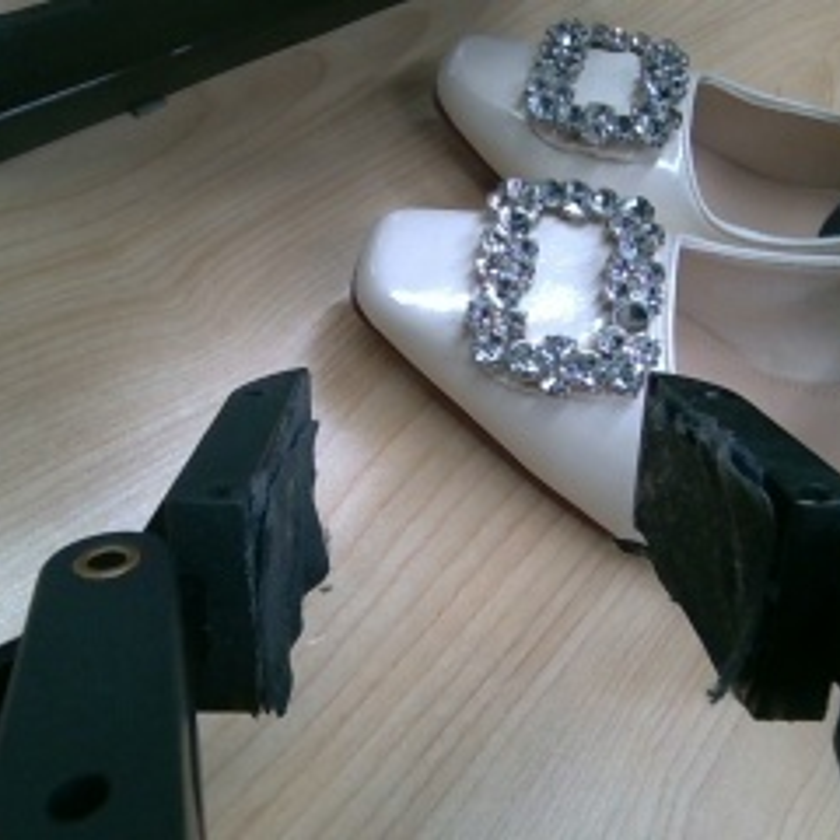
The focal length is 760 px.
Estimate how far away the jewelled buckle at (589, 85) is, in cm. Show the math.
Physical size ~ 4.0 cm
Endpoints: (531, 74), (678, 103)
Size in pixels = sqrt((678 - 531)**2 + (103 - 74)**2) = 150 px
Distance from the camera = focal length * physical size / size in pixels = 760 * 4.0 / 150 = 20.3 cm
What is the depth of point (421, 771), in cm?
15.3
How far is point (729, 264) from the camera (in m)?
0.191
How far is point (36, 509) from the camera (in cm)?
14.9
